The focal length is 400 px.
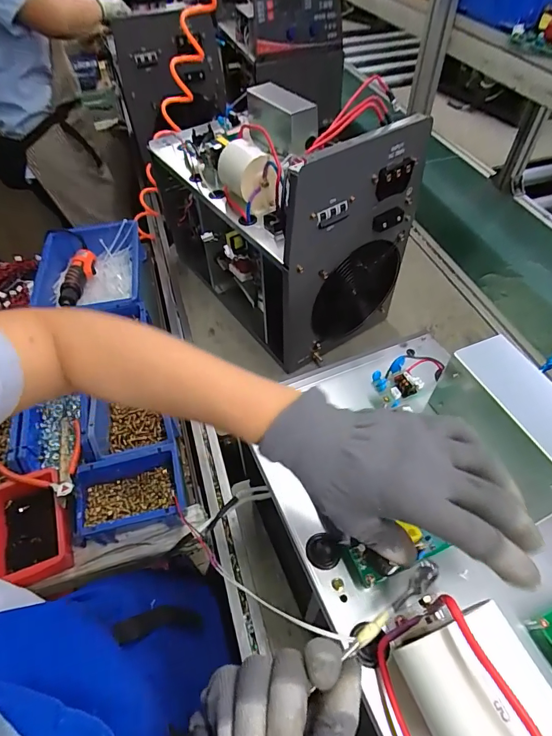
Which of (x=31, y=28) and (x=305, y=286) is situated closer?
(x=305, y=286)

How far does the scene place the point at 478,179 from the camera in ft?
3.982

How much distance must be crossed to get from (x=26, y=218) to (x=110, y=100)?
0.591 meters

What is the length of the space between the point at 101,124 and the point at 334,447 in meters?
1.692

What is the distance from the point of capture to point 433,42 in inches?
32.16

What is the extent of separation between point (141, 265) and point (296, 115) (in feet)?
1.555

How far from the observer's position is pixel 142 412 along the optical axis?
681mm

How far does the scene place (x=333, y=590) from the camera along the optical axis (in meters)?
0.322

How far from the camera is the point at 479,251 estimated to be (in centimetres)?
97.2

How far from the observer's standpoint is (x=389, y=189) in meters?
0.595

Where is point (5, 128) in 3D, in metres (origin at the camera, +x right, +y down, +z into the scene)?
(-0.747, -0.659, 1.142)

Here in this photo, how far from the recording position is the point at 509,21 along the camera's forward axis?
2.389 ft

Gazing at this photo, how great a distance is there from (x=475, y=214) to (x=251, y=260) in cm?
79.4

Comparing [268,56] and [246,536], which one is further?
[268,56]

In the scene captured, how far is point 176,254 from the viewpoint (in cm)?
102.8

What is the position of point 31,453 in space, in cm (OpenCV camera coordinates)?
(-37.9, 13.5, 61.4)

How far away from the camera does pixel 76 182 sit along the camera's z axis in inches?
48.91

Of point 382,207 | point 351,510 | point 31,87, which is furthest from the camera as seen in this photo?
point 31,87

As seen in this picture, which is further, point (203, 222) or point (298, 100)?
point (203, 222)

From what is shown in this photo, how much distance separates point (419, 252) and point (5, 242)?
53.57 inches

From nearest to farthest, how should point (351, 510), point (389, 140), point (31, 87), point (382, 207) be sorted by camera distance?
point (351, 510)
point (389, 140)
point (382, 207)
point (31, 87)

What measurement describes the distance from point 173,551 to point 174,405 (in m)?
0.364

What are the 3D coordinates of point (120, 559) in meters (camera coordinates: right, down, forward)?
(-0.216, 0.269, 0.544)
